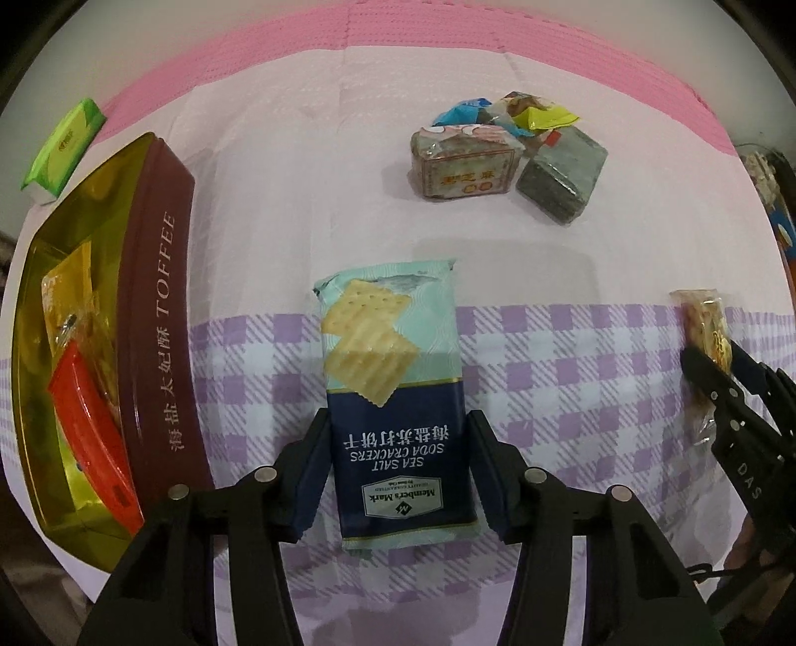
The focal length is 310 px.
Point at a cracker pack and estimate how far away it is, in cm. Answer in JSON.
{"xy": [396, 398], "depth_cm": 10.7}
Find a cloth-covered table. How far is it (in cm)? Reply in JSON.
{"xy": [547, 279], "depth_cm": 13.3}
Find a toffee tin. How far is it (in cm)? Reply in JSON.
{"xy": [159, 318], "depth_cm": 10.8}
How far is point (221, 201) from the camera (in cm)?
14.1
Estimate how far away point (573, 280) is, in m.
0.133
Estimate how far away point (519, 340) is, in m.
0.127
